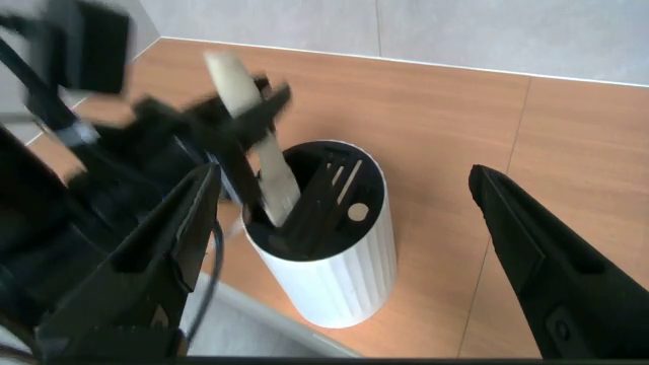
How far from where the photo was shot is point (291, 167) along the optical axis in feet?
1.234

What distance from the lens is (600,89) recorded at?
1.972 ft

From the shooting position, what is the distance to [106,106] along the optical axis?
3.113 feet

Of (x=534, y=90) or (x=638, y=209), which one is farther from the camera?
(x=534, y=90)

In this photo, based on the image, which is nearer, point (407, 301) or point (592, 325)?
point (592, 325)

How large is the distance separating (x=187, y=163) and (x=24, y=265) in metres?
0.123

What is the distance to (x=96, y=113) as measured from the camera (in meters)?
0.945

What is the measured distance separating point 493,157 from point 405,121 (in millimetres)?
181

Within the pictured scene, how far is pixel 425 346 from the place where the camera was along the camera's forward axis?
408mm

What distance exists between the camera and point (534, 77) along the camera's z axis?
642mm

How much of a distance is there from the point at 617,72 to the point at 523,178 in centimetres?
28.7

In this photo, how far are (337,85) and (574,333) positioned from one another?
0.759 meters

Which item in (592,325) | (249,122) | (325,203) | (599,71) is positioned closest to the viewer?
(592,325)

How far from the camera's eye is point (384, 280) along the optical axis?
1.311 feet

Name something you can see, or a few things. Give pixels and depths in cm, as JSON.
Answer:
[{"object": "white holder", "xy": [340, 279], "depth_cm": 32.4}]

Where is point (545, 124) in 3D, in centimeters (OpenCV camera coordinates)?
(39.8, -10.3, 58.4)

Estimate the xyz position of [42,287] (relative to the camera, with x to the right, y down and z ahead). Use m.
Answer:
(-0.187, 0.071, 0.218)

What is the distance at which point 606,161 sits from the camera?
51.6cm
